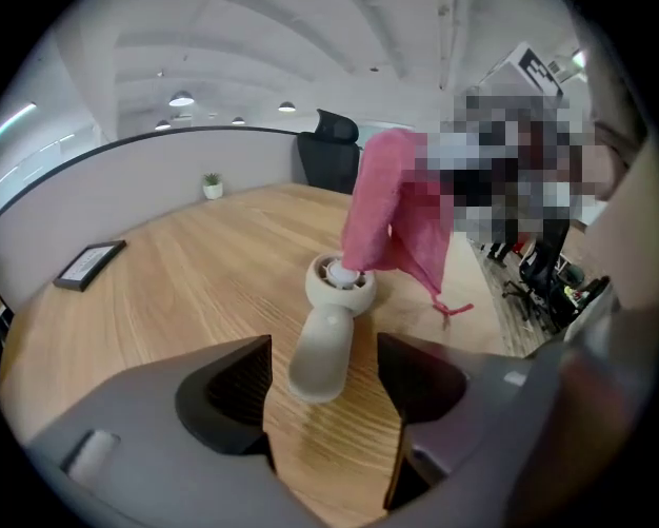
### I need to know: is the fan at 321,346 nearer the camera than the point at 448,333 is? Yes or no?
Yes

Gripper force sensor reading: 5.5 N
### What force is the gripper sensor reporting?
The gripper force sensor reports 5.5 N.

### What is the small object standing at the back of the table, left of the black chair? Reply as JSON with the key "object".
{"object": "potted plant"}

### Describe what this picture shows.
A gripper reaches over a wooden table in an office, towards a small white handheld device with a pink cloth just behind it.

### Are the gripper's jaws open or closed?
Open

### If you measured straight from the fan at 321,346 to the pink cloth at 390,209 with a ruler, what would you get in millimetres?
108 millimetres

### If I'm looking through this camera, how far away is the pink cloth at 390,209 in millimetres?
107 millimetres

